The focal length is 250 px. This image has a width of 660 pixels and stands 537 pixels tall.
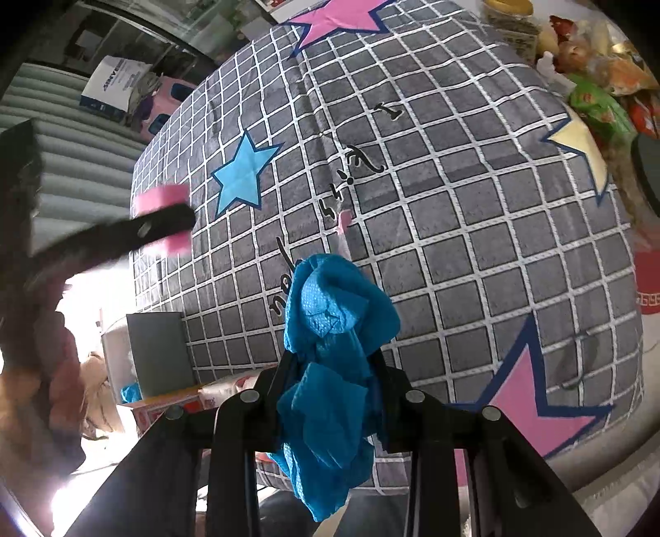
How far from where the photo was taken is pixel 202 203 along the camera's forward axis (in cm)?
33.2

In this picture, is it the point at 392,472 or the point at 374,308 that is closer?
the point at 374,308

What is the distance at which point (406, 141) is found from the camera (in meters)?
0.209

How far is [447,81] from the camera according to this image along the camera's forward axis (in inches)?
7.31

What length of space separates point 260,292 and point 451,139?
25.1 cm

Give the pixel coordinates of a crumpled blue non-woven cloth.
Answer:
(330, 367)

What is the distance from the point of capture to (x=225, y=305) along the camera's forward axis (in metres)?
0.300

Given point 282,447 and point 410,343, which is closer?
point 282,447

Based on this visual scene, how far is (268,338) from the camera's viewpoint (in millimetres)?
270

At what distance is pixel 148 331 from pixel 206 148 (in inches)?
11.64

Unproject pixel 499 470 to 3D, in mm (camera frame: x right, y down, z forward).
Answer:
(44, 50, 42)

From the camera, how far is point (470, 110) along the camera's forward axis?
17.9 centimetres

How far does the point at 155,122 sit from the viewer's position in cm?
90.7

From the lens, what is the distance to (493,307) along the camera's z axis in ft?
0.584

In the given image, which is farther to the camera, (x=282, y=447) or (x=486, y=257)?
(x=486, y=257)

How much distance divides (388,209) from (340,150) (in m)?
0.084

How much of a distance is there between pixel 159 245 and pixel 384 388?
0.136 m

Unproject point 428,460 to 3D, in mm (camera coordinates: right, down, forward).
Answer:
(25, 46, 50)
